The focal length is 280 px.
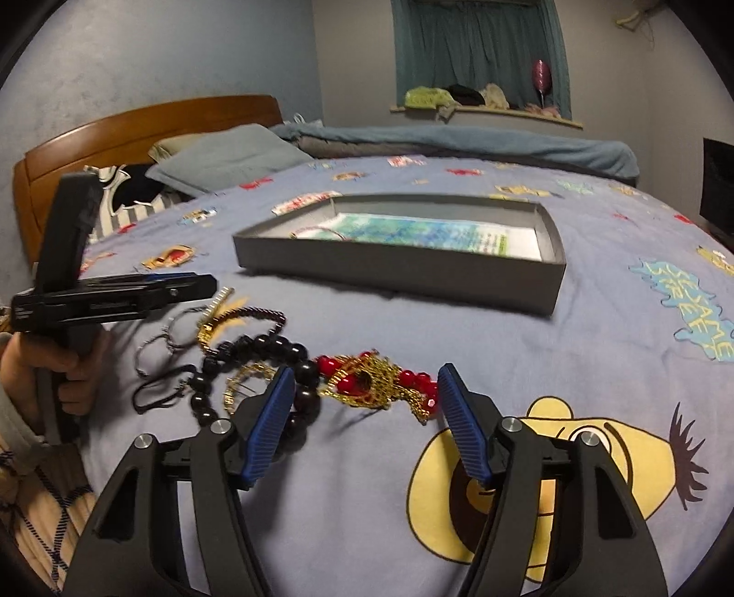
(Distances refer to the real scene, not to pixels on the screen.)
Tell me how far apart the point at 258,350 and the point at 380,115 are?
251.3 centimetres

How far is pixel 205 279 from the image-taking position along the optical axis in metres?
0.19

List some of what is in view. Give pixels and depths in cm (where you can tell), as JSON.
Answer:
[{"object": "silver bangles", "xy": [156, 349]}, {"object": "black bead bracelet", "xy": [275, 345]}, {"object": "grey box", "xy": [399, 276], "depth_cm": 18.8}, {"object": "gold chain", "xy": [239, 384]}, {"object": "blue cartoon bedspread", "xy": [597, 322], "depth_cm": 13.6}, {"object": "black cord", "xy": [161, 395]}]

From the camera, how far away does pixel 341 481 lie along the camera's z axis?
100 millimetres

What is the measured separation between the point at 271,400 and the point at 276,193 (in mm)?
668

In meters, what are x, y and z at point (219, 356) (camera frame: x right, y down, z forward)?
(-0.093, 0.036, 0.163)

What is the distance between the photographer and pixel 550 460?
6.0cm

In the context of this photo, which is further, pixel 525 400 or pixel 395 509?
pixel 525 400

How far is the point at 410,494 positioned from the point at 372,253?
14.6cm

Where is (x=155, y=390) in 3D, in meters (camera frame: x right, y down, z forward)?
(-0.150, 0.064, 0.156)

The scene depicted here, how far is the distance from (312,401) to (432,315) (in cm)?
8.8

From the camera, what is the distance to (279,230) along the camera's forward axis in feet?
1.07

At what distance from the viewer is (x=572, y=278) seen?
181mm

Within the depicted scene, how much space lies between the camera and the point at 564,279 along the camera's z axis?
18.3cm

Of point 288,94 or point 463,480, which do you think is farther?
point 288,94

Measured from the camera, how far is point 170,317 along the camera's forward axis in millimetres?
220

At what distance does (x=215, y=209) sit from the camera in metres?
0.60

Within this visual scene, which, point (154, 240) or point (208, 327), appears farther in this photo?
point (154, 240)
